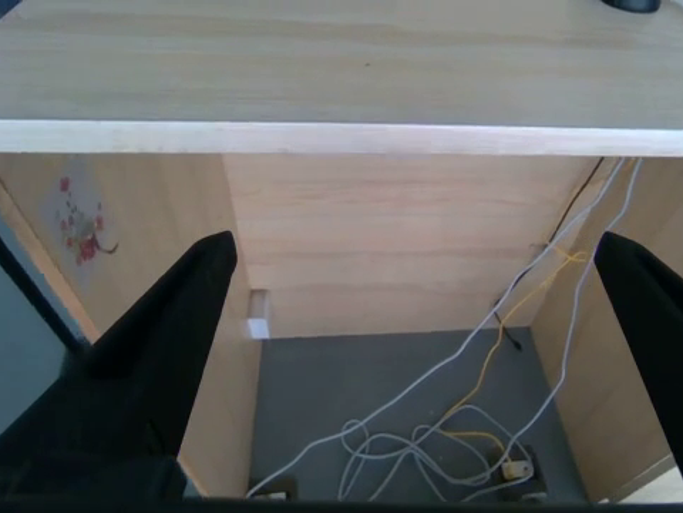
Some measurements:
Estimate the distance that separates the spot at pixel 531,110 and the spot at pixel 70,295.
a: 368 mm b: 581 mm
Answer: a
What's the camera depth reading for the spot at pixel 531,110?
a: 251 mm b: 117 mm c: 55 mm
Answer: a
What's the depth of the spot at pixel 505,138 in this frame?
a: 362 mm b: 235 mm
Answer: b
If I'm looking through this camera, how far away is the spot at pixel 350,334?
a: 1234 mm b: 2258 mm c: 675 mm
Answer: a
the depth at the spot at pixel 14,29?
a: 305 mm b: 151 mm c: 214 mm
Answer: a
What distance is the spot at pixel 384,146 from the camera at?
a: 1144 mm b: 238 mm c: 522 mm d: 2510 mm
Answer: b
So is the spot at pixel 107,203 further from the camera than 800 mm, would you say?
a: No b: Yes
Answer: a
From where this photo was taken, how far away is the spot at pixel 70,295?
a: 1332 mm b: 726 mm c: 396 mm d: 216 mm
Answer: c
